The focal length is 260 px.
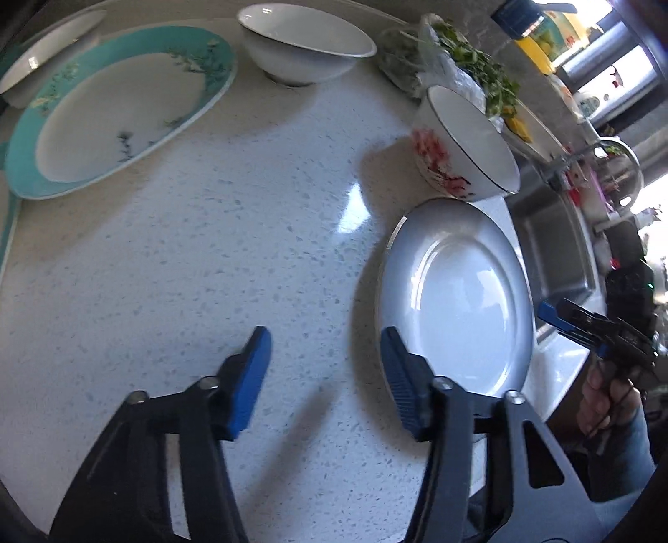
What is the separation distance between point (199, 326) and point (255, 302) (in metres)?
0.027

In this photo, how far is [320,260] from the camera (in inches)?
4.89

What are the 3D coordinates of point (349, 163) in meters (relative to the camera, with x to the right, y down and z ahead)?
(0.015, -0.063, 0.147)

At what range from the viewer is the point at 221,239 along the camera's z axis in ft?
0.361

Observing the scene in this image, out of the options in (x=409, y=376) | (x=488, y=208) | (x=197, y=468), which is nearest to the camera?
(x=197, y=468)

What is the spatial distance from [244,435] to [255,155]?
0.138m

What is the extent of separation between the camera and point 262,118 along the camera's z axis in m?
0.135

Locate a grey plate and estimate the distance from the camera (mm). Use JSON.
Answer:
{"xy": [454, 300], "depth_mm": 157}

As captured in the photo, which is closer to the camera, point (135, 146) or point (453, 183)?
point (135, 146)

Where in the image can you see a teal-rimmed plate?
(116, 113)

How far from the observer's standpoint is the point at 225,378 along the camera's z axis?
7.3 centimetres

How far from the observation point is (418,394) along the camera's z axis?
0.226 feet

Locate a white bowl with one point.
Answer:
(305, 41)

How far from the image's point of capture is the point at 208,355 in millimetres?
95

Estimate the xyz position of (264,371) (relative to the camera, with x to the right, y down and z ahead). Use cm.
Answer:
(-2.4, 4.0, 9.3)

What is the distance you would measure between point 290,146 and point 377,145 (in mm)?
63

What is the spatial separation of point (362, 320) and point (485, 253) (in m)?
0.129

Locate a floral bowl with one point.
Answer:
[463,146]

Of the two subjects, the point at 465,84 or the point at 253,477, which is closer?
the point at 253,477

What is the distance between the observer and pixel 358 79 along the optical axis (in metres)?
0.182

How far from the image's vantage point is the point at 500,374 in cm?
15.8
